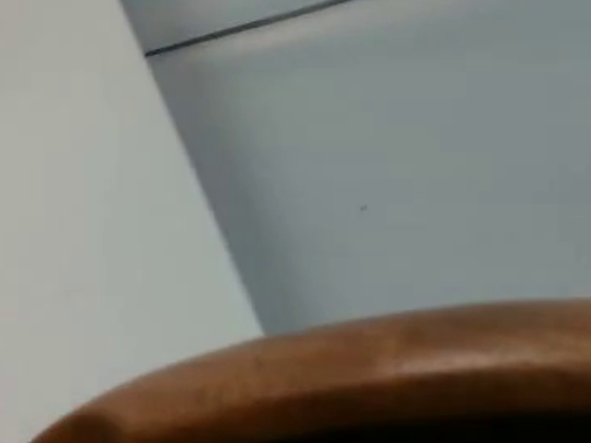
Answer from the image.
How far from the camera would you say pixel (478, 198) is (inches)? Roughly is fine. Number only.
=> 20
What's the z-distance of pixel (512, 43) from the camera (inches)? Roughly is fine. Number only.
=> 18
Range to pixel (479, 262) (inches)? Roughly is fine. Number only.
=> 21
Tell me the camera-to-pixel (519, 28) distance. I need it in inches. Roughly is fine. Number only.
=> 18
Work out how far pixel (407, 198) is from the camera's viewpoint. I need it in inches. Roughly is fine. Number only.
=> 21
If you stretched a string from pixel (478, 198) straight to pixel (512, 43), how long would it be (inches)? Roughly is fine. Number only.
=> 3
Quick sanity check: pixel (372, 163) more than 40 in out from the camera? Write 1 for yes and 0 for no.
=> 0
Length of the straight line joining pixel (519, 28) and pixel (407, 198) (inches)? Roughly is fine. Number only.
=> 4
